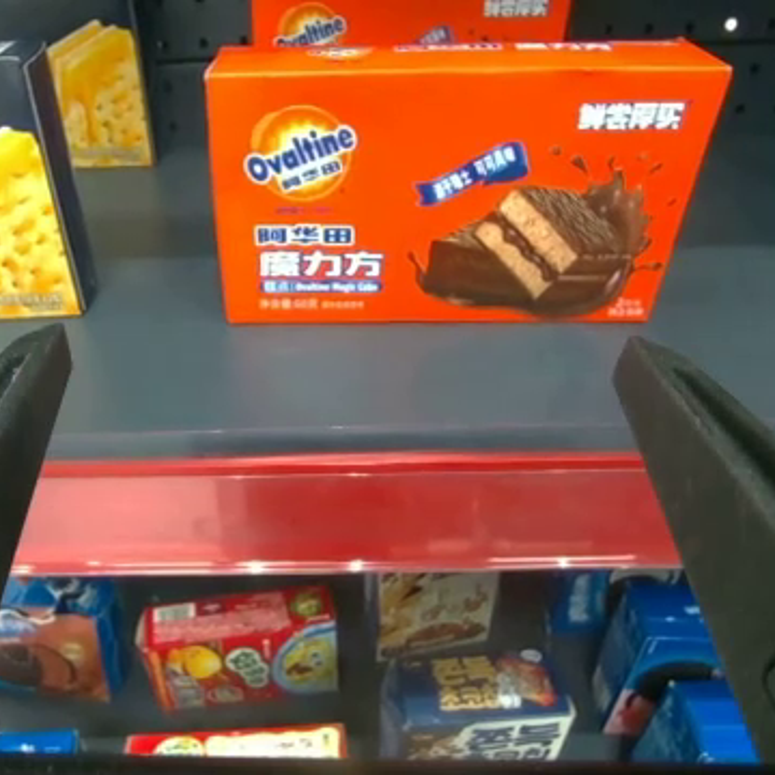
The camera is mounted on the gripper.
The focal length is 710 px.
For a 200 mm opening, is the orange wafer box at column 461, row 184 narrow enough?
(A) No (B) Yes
(B)
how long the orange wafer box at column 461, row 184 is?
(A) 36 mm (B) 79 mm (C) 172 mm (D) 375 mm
(C)
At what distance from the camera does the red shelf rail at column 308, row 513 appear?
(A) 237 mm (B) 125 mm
(A)
